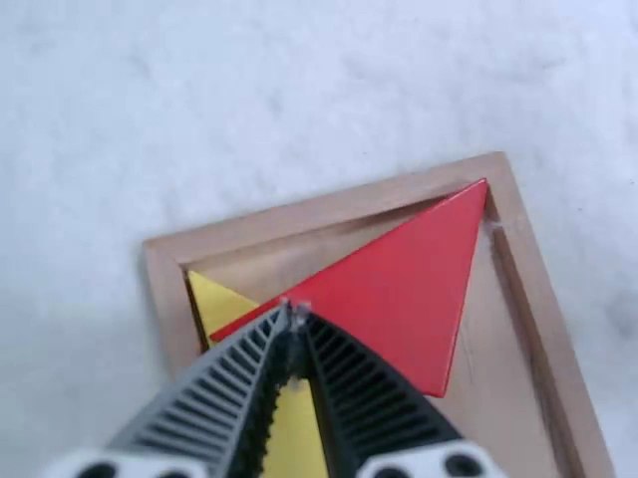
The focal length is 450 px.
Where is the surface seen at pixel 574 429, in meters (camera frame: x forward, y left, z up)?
(0.139, -0.081, -0.060)

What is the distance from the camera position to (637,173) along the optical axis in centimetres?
14.9

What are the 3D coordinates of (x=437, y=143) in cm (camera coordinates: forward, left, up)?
(14.2, -4.0, 2.8)

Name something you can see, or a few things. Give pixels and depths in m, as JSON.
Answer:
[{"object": "square wooden tray", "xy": [333, 212], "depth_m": 0.134}, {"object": "large red triangle", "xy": [400, 289], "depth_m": 0.126}]

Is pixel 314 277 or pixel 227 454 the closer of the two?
pixel 227 454

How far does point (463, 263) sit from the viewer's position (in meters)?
0.128

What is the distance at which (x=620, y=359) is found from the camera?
0.145 m

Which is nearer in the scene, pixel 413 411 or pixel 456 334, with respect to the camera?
pixel 413 411

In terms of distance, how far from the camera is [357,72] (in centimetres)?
14.2

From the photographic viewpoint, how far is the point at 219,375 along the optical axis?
0.100m

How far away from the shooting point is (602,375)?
5.67 inches

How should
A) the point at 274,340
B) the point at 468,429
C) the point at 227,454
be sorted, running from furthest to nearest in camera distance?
the point at 468,429, the point at 274,340, the point at 227,454

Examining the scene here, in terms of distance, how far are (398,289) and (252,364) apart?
46 mm

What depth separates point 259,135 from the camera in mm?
137

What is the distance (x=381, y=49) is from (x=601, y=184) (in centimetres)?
8.4

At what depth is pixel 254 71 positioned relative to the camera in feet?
0.454

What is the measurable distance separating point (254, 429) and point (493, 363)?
0.081m

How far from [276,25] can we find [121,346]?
0.106 meters
